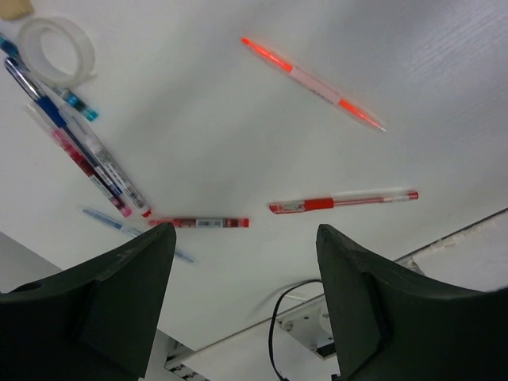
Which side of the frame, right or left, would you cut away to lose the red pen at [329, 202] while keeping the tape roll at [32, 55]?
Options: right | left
right
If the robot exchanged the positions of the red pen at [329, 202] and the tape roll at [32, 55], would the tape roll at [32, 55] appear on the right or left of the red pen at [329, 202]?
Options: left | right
right
